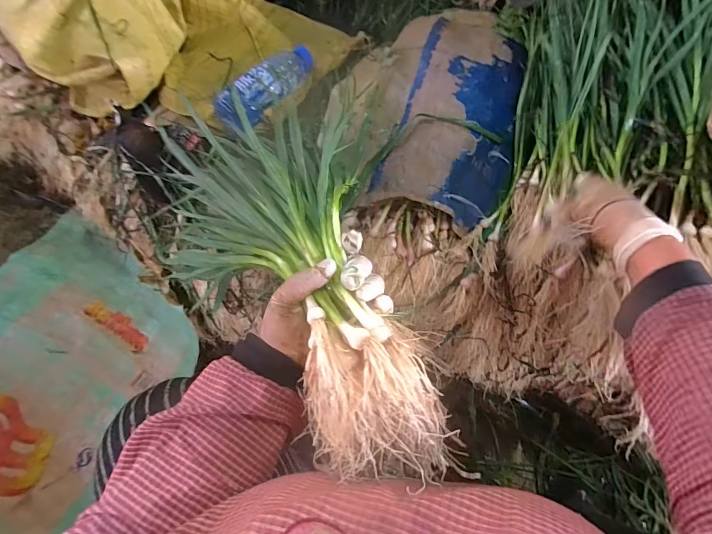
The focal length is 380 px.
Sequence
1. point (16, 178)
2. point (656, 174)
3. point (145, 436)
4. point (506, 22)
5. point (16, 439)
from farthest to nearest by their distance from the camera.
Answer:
point (16, 178) > point (16, 439) > point (506, 22) > point (656, 174) > point (145, 436)

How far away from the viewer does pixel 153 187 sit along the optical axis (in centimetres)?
65.1

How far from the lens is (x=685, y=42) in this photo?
51.4 centimetres

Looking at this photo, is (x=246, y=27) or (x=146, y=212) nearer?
(x=146, y=212)

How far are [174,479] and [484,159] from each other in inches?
20.84

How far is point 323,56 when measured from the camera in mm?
715

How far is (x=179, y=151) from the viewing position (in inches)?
20.73

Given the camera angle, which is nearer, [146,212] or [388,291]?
[388,291]

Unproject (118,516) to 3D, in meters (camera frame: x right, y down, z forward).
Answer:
(-0.175, 0.184, 0.276)

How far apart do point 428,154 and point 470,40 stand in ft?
0.901

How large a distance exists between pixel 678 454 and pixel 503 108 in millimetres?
502

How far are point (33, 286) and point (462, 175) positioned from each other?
102.8cm

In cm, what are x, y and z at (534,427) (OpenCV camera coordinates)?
(36.9, 33.3, 77.5)

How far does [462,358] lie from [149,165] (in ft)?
2.020

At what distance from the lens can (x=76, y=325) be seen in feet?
2.932

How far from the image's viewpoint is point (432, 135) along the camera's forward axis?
21.42 inches

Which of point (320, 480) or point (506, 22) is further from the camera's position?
point (506, 22)

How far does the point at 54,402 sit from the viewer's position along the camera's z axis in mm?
821

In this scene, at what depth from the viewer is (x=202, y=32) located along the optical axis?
0.823 meters

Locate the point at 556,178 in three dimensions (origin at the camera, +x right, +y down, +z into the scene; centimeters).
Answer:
(25.4, -11.2, 47.6)

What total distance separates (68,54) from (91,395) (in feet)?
2.281

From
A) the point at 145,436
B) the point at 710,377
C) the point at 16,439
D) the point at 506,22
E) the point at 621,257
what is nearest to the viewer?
the point at 710,377

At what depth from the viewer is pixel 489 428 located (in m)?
0.801
